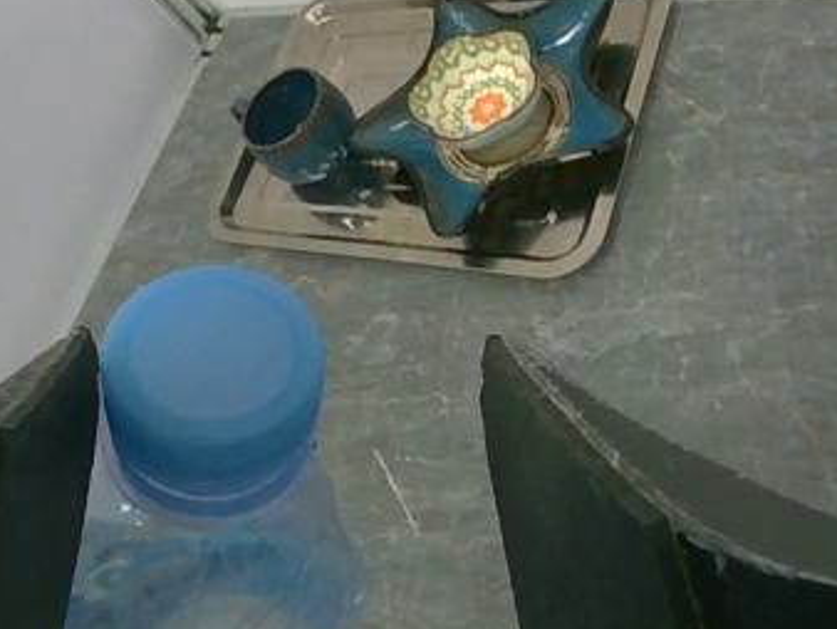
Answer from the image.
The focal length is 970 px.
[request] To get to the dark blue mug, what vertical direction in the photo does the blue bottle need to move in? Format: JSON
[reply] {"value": "up"}
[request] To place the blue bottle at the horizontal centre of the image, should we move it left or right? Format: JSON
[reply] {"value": "right"}
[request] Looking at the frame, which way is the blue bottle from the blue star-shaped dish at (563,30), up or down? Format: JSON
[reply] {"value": "down"}
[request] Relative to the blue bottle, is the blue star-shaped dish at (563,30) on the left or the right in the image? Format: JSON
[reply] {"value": "right"}
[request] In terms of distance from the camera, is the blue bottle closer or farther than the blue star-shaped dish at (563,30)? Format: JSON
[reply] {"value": "closer"}
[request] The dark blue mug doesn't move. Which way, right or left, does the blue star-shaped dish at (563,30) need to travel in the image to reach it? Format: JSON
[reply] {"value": "left"}
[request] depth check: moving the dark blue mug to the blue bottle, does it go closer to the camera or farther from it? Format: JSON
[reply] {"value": "closer"}
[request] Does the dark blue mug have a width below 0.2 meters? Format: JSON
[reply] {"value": true}
